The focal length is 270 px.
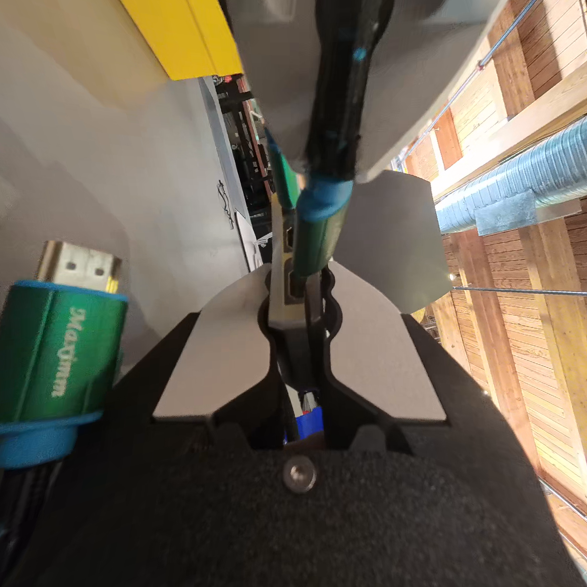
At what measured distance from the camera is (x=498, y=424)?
0.060 m

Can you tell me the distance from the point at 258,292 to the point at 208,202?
25.7 centimetres

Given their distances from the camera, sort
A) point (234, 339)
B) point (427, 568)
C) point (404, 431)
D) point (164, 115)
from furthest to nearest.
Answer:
point (164, 115), point (234, 339), point (404, 431), point (427, 568)

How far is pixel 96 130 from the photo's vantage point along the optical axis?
0.143 m

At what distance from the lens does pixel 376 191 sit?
50.9 centimetres

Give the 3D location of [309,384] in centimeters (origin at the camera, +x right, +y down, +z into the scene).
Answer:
(0.6, 3.4, 10.1)

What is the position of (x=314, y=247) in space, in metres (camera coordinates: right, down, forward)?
(0.006, -0.012, 0.072)

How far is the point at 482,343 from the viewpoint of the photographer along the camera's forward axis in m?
3.950

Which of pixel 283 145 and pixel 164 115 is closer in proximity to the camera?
pixel 283 145

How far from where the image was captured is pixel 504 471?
0.053 meters

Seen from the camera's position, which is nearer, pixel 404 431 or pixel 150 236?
pixel 404 431

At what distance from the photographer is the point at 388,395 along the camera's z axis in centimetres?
6.7

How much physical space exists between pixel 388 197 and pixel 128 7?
17.91 inches

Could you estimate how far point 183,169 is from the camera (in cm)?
26.6

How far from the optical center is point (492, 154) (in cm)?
259.2

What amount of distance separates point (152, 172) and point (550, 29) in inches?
154.29

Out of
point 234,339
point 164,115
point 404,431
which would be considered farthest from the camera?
point 164,115

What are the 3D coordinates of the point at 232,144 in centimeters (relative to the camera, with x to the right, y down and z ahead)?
(-92.7, -228.4, 412.4)

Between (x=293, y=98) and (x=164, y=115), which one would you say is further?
(x=164, y=115)

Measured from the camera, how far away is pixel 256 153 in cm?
224.3

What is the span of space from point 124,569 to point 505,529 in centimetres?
5.8

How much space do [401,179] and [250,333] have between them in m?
0.602

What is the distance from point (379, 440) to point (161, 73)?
0.363 m
